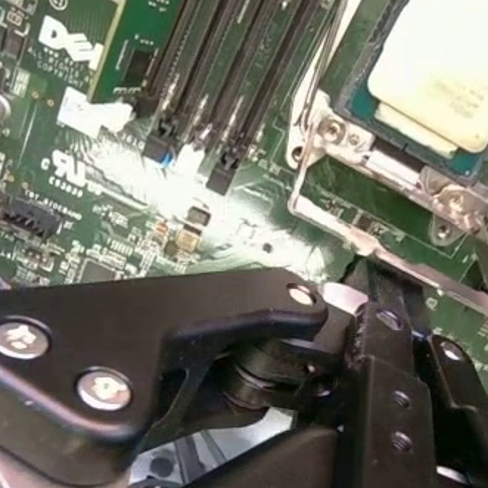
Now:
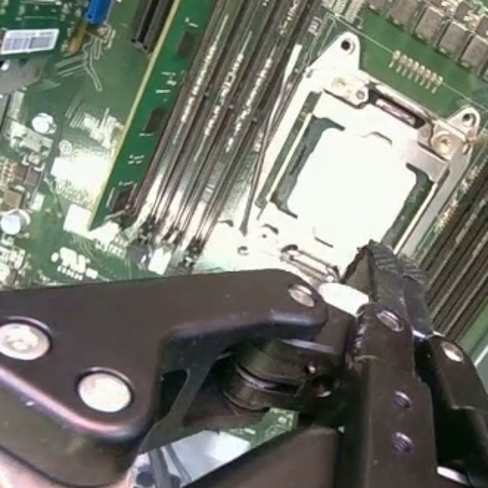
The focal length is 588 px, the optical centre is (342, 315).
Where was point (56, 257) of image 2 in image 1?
[47, 164]
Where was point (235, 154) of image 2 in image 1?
[295, 10]
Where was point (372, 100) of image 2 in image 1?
out of view
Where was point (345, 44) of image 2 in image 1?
out of view
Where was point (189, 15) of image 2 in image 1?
out of view
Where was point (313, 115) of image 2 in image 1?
out of view
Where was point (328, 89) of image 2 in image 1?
out of view
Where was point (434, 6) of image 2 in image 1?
out of view
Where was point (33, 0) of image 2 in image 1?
out of view
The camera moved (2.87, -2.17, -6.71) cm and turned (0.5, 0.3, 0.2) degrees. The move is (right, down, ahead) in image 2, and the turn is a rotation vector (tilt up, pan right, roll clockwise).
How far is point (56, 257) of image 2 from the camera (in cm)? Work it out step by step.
Match in image 1: (47, 164)
Lens distortion: small
With the camera's turn undone = (47, 164) rotated by (-0.5, -0.3, -0.2) degrees = (43, 170)
Parallax in y = 170 - 257 = -87 px
Pixels from centre = 170 - 315 = -145 px
Depth = (focal length * move down - pixels from centre * move ahead) / parallax = (588 * (-2.17) - (-145) * (-6.71)) / (-87) = (-1275.96 - 972.95) / (-87) = -2248.91 / (-87) = 25.8 cm
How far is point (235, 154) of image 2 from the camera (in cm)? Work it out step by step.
Match in image 1: (295, 10)
Lens distortion: small
With the camera's turn undone = (295, 10) rotated by (-0.5, -0.3, -0.2) degrees = (291, 17)
Parallax in y = 17 - 154 = -137 px
Pixels from centre = 17 - 315 = -298 px
Depth = (focal length * move down - pixels from centre * move ahead) / parallax = (588 * (-2.17) - (-298) * (-6.71)) / (-137) = (-1275.96 - 1999.58) / (-137) = -3275.54 / (-137) = 23.9 cm
